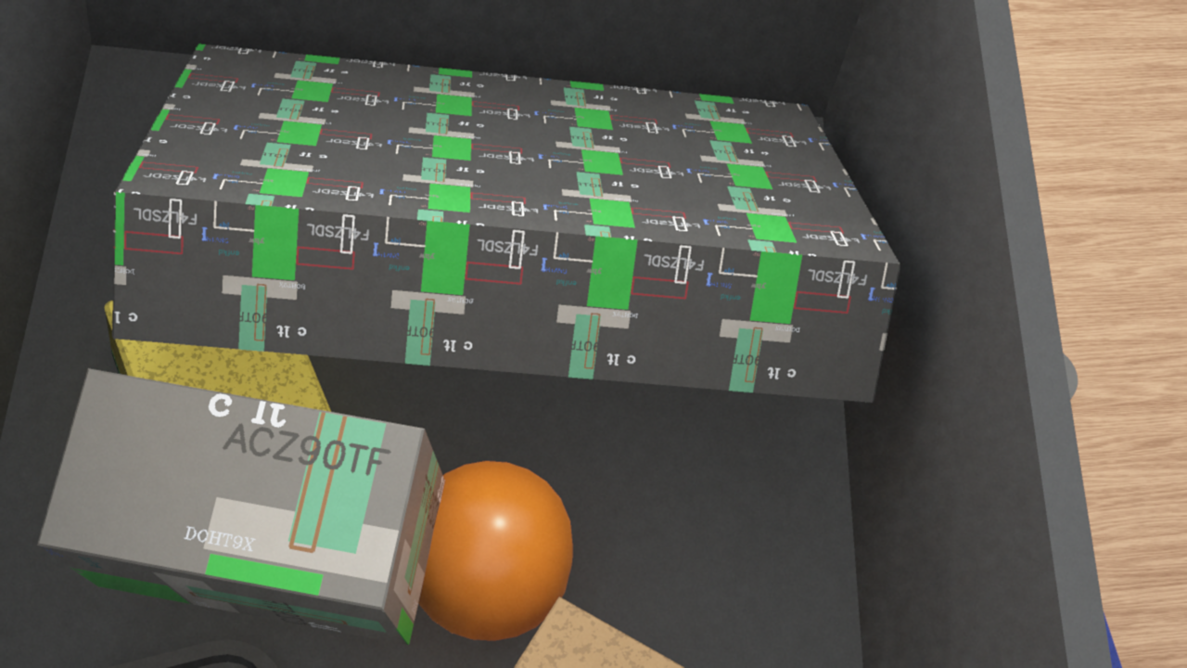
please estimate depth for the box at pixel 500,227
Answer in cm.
67.2
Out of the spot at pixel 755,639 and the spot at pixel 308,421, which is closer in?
spot at pixel 308,421
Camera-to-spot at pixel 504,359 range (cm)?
69.3
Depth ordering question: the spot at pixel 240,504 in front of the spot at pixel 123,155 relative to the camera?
yes
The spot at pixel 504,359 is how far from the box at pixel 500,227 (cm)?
5.3
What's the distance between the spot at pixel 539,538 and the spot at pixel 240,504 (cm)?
12.7
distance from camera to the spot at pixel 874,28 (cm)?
85.0
